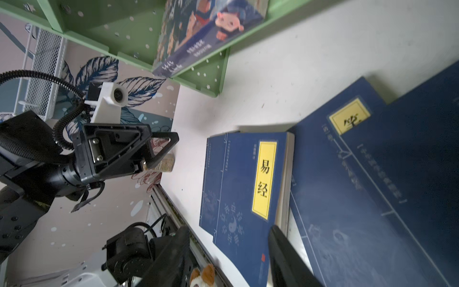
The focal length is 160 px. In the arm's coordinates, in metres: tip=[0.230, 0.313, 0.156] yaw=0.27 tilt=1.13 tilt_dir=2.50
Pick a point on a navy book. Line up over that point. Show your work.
Navy book: at (247, 170)
Going straight down, the gripper lands at: (323, 217)
Gap right in the image ≈ -0.090 m
Gap up in the image ≈ 0.056 m
Image right, in the arm's axes = (cos(yaw), sin(yaw)) = (cos(0.27), sin(0.27)) = (0.964, 0.267)
Image up, in the arm's axes = (-sin(yaw), cos(yaw)) = (-0.267, 0.964)
Move = gap right · image right + gap up · image up = -0.090 · (0.964, 0.267) + 0.056 · (-0.267, 0.964) = (-0.102, 0.030) m
Goal = tip + move = (0.230, 0.313) + (-0.102, 0.030) = (0.128, 0.343) m
Distance to move = √((-0.102)² + 0.030²) = 0.106 m
Lined up before moving (within 0.02 m)? 0.106 ≥ 0.02, so no
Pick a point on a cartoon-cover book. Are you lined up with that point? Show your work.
Cartoon-cover book: at (199, 25)
Going straight down, the gripper lands at: (323, 217)
Gap right in the image ≈ -0.016 m
Gap up in the image ≈ 0.157 m
Image right, in the arm's axes = (cos(yaw), sin(yaw)) = (cos(0.27), sin(0.27)) = (0.964, 0.267)
Image up, in the arm's axes = (-sin(yaw), cos(yaw)) = (-0.267, 0.964)
Move = gap right · image right + gap up · image up = -0.016 · (0.964, 0.267) + 0.157 · (-0.267, 0.964) = (-0.057, 0.147) m
Goal = tip + move = (0.230, 0.313) + (-0.057, 0.147) = (0.173, 0.460) m
Distance to move = √((-0.057)² + 0.147²) = 0.158 m
Lined up (within 0.02 m)? 0.158 ≥ 0.02, so no
